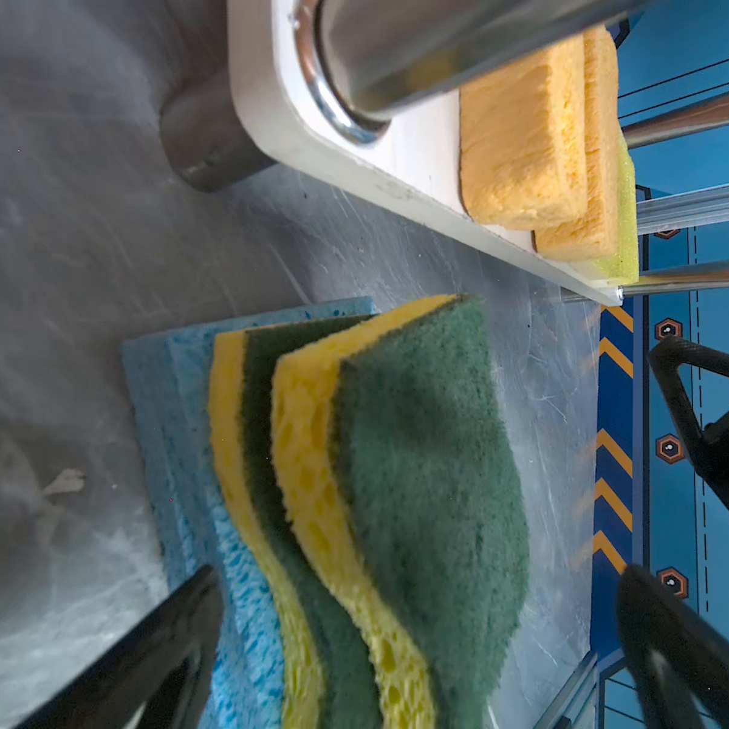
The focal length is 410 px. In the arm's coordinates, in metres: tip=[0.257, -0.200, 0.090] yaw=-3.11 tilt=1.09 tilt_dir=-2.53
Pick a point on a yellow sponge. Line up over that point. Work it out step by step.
Yellow sponge: at (523, 135)
Where the gripper would land: (215, 529)
Gap right in the image ≈ 0.040 m
Gap up in the image ≈ 0.116 m
Image right, in the arm's axes = (cos(yaw), sin(yaw)) = (cos(-3.11), sin(-3.11)) = (-1.000, -0.032)
Image up, in the arm's axes = (-sin(yaw), cos(yaw)) = (0.032, -1.000)
Move = gap right × image right + gap up × image up = 0.040 × (-1.000, -0.032) + 0.116 × (0.032, -1.000) = (-0.036, -0.117) m
Goal = tip + move = (0.257, -0.200) + (-0.036, -0.117) = (0.221, -0.317) m
Distance to move = √((-0.036)² + (-0.117)²) = 0.122 m
Lined up to begin with (within 0.02 m)? 0.122 ≥ 0.02, so no
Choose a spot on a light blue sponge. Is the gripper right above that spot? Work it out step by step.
Light blue sponge: at (171, 358)
Where the gripper would land: (215, 529)
Gap right in the image ≈ -0.029 m
Gap up in the image ≈ 0.051 m
Image right, in the arm's axes = (cos(yaw), sin(yaw)) = (cos(-3.11), sin(-3.11)) = (-1.000, -0.032)
Image up, in the arm's axes = (-sin(yaw), cos(yaw)) = (0.032, -1.000)
Move = gap right × image right + gap up × image up = -0.029 × (-1.000, -0.032) + 0.051 × (0.032, -1.000) = (0.031, -0.050) m
Goal = tip + move = (0.257, -0.200) + (0.031, -0.050) = (0.288, -0.250) m
Distance to move = √(0.031² + (-0.050)²) = 0.059 m
Lined up (within 0.02 m)? 0.059 ≥ 0.02, so no
